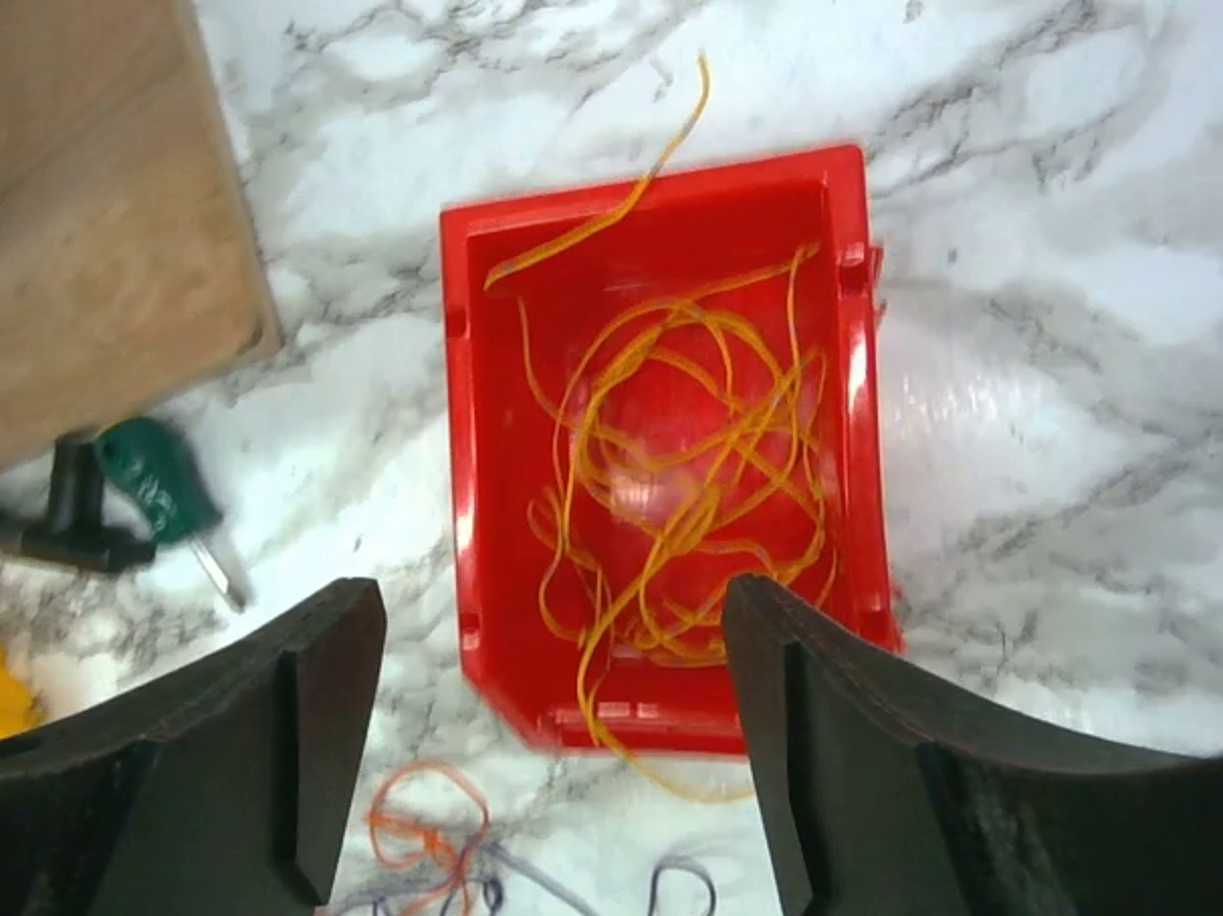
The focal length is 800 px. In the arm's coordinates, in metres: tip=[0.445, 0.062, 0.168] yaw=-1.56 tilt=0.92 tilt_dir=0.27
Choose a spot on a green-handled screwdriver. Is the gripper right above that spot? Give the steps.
Green-handled screwdriver: at (144, 459)
Spot straight below the gripper: (691, 544)
Gap right in the image ≈ -0.230 m
Gap up in the image ≈ 0.034 m
Image right, in the arm's axes = (cos(yaw), sin(yaw)) = (cos(-1.56), sin(-1.56)) = (0.011, -1.000)
Image up, in the arm's axes = (-sin(yaw), cos(yaw)) = (1.000, 0.011)
Move = gap right × image right + gap up × image up = -0.230 × (0.011, -1.000) + 0.034 × (1.000, 0.011) = (0.031, 0.230) m
Goal = tip + move = (0.445, 0.062) + (0.031, 0.230) = (0.476, 0.292) m
Distance to move = √(0.031² + 0.230²) = 0.232 m
Lined up (within 0.02 m)? 0.232 ≥ 0.02, so no
